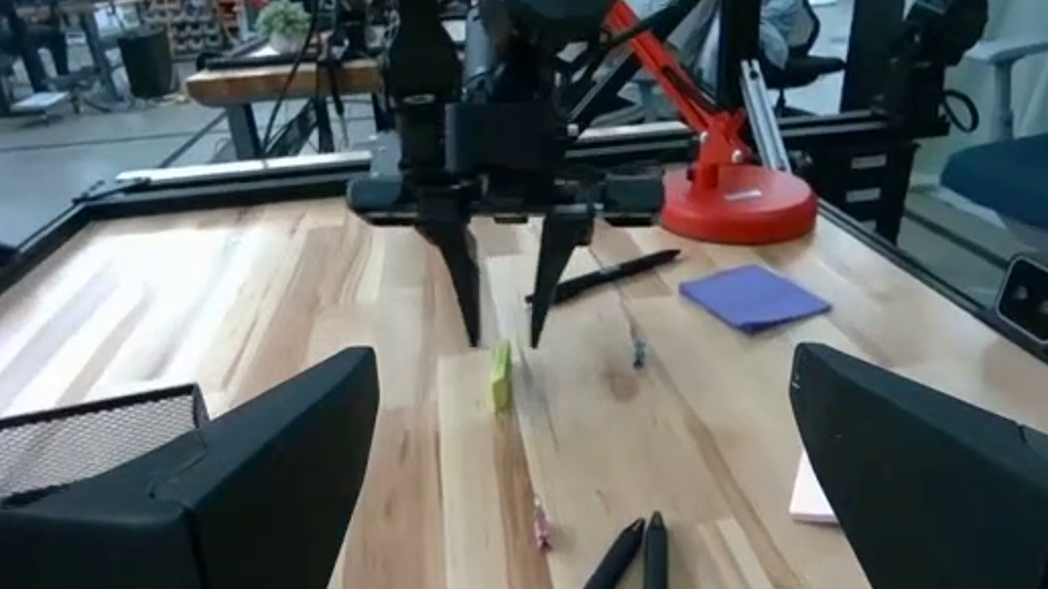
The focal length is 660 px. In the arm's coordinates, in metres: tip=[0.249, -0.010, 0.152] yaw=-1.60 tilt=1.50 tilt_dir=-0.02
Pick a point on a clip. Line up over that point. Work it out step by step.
Clip: pixel (500, 376)
Spot straight below the gripper: below the image
Gap right in the image ≈ -0.042 m
Gap up in the image ≈ 0.237 m
Image right, in the arm's axes = (cos(yaw), sin(yaw)) = (cos(-1.60), sin(-1.60)) = (-0.029, -1.000)
Image up, in the arm's axes = (-sin(yaw), cos(yaw)) = (1.000, -0.029)
Move = gap right × image right + gap up × image up = -0.042 × (-0.029, -1.000) + 0.237 × (1.000, -0.029) = (0.238, 0.035) m
Goal = tip + move = (0.249, -0.010) + (0.238, 0.035) = (0.487, 0.025) m
Length of the move = √(0.238² + 0.035²) = 0.241 m
Already lined up (within 0.02 m)? 0.241 ≥ 0.02, so no
